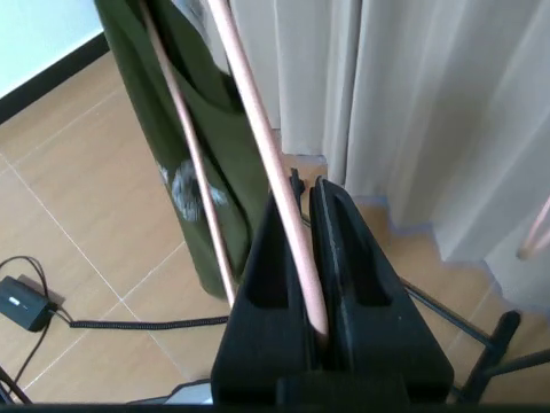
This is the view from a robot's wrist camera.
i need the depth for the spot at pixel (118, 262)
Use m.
1.275 m

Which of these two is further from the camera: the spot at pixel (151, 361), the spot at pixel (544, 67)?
the spot at pixel (151, 361)

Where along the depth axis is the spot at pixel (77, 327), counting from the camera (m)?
1.187 m

